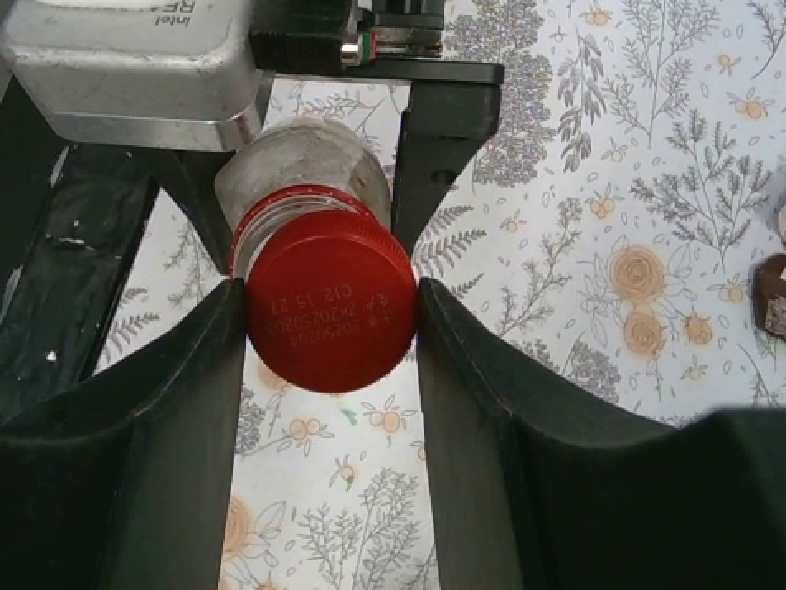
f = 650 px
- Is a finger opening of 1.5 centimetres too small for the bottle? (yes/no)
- yes
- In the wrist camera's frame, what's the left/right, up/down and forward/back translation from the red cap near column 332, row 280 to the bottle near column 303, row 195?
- 0.8 centimetres to the left / 1.9 centimetres up / 2.4 centimetres forward
